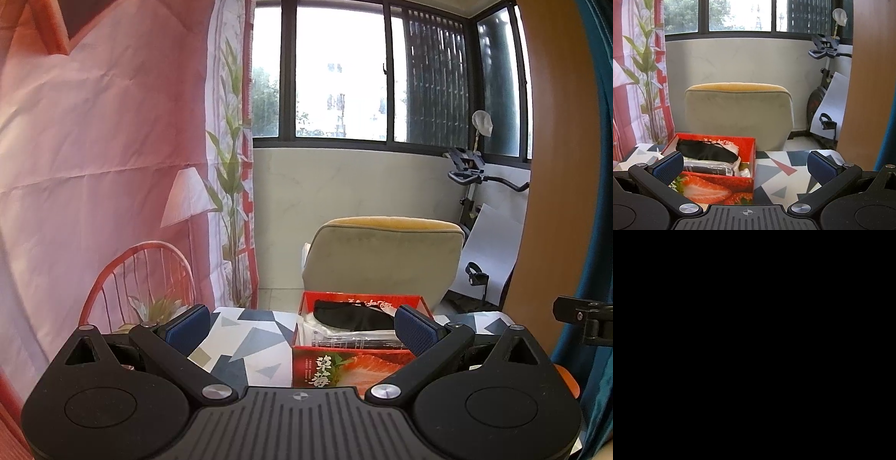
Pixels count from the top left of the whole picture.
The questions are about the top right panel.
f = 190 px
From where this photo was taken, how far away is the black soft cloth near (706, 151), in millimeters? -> That's 639 mm.
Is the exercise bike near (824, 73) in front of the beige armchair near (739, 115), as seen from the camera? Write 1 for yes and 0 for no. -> 0
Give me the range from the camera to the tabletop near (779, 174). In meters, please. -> The camera is 0.702 m from the tabletop near (779, 174).
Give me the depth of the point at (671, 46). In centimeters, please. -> 172.0 cm.
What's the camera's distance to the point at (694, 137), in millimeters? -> Roughly 705 mm from the viewpoint.
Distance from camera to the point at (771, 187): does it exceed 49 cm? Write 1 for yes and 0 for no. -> 1
